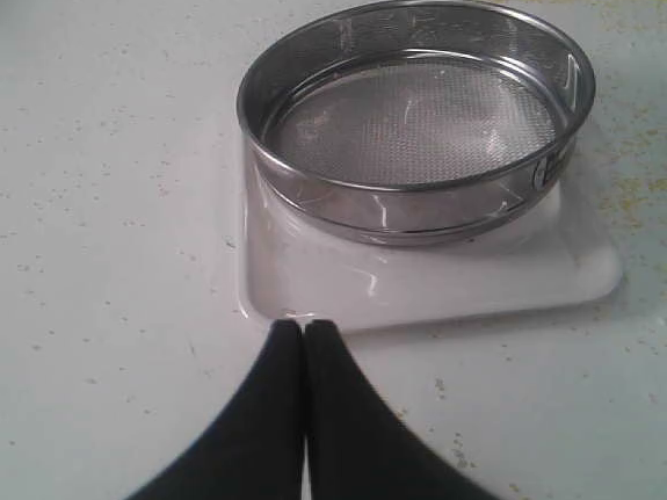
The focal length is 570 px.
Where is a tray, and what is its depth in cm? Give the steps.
Position in the image: (423, 287)
Opposite edges: (242, 237), (620, 264)
Size in pixels = √((620 − 242)² + (264 − 237)²) = 379 px
Physical size ≈ 20.1 cm
Depth = focal length × physical size / size in pixels = 570 × 20.1 / 379 = 30.2 cm
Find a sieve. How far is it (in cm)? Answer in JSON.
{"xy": [417, 118], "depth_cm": 39.7}
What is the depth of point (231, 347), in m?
0.280
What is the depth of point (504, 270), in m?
0.301
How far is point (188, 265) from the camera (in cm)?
32.3
